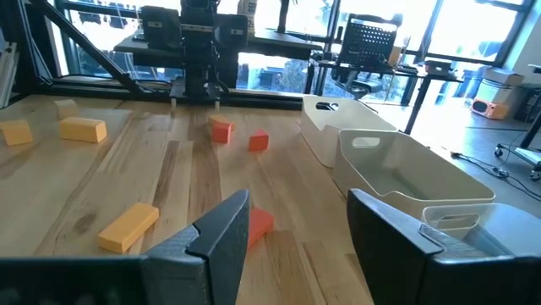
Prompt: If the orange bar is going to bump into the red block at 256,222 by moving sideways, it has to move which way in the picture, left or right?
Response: right

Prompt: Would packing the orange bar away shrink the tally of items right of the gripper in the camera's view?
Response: no

